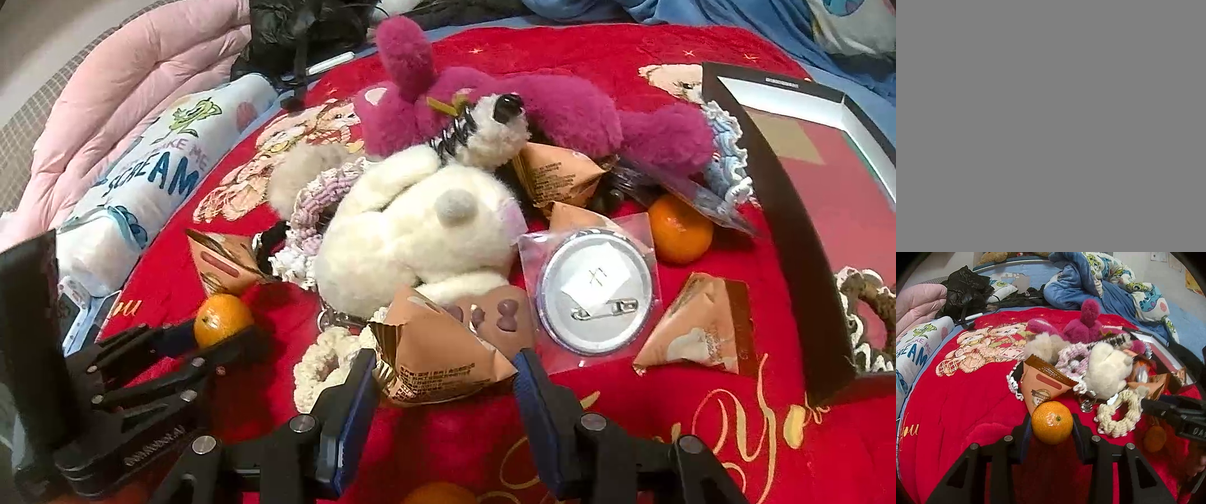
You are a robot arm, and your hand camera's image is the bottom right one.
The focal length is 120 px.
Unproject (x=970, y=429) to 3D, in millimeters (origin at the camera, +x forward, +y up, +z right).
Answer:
(118, -57, -103)

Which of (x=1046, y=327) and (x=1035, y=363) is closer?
(x=1035, y=363)

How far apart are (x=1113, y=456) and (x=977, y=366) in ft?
0.811

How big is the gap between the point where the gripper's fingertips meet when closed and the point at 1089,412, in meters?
0.056

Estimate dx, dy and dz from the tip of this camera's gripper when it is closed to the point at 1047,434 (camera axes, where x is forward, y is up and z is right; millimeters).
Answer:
(-40, -6, -3)

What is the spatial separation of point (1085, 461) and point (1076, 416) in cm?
4.8

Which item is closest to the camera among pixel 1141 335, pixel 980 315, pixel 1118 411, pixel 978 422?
pixel 978 422

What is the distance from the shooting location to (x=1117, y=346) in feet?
0.568

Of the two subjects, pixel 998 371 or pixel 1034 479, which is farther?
pixel 998 371

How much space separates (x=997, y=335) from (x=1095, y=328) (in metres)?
0.276

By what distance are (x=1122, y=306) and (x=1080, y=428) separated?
0.956 m

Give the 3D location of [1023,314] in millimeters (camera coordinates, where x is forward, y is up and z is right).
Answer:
(472, 326, -132)

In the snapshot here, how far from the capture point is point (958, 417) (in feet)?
0.412

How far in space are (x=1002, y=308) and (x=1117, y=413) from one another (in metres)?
0.923

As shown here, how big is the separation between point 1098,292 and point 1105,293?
76 millimetres

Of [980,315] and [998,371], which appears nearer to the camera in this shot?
[998,371]

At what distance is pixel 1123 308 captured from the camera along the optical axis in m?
0.629

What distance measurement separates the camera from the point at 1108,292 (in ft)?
1.989

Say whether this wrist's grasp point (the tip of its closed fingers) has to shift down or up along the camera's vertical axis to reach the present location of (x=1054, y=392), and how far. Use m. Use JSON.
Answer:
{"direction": "up", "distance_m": 0.028}

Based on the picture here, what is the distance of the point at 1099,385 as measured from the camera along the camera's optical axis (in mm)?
139

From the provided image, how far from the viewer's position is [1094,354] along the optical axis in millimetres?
155

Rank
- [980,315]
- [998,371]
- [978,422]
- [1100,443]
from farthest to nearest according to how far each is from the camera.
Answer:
1. [980,315]
2. [998,371]
3. [978,422]
4. [1100,443]

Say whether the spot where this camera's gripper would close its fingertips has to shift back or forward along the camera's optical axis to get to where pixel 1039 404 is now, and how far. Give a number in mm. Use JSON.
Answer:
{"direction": "back", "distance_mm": 23}

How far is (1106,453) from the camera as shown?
0.060 m

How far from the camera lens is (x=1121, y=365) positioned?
156 millimetres

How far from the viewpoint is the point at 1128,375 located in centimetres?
17.6

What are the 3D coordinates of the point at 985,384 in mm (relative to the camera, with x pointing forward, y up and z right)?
(171, 0, -106)
